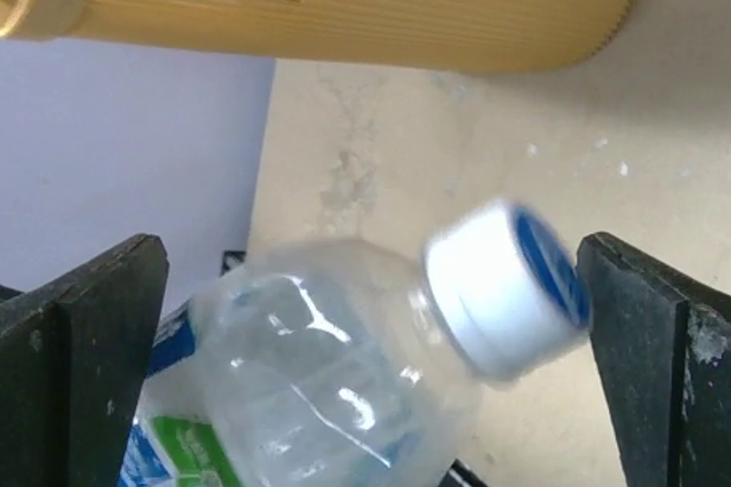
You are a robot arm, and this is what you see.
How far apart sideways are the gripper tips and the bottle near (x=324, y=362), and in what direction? 0.009 m to the left
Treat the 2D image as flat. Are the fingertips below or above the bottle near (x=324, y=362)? above
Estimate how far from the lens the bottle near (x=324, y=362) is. around 0.136 m
